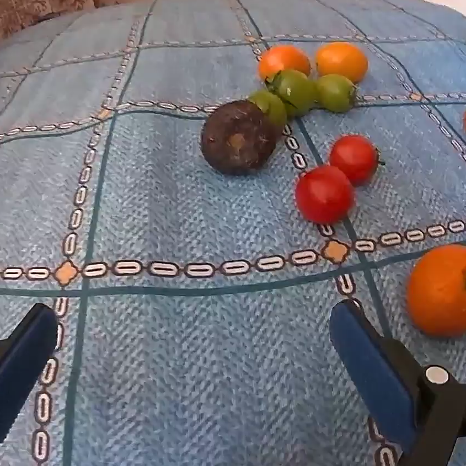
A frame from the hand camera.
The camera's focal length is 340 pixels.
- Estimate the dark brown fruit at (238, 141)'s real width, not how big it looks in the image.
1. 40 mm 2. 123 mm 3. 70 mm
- 1.
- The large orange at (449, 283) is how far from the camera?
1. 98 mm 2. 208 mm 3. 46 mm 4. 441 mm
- 1.
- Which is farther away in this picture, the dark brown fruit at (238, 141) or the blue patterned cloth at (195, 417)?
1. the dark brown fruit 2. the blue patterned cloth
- 1.
